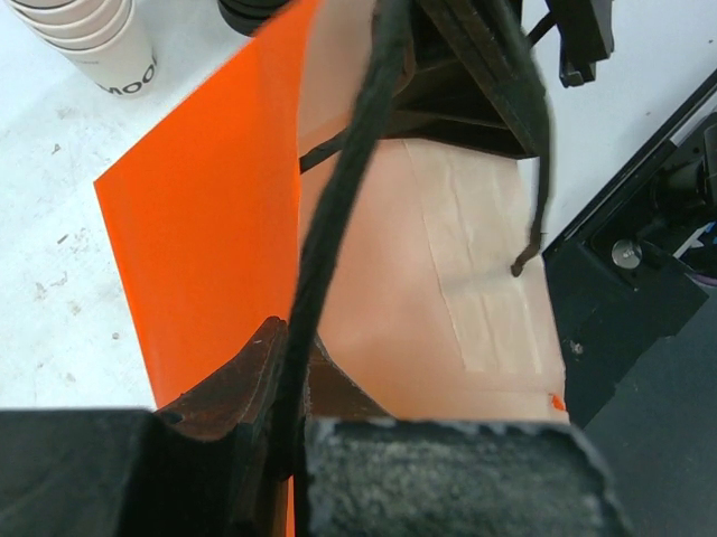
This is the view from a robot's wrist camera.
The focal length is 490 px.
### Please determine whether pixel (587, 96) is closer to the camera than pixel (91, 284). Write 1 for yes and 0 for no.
0

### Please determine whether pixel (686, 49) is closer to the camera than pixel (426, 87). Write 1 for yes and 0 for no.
0

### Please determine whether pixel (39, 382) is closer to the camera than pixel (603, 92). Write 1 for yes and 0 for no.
1

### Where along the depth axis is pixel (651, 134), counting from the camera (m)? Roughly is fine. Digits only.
0.53

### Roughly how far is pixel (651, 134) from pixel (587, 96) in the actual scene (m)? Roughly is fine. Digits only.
0.08

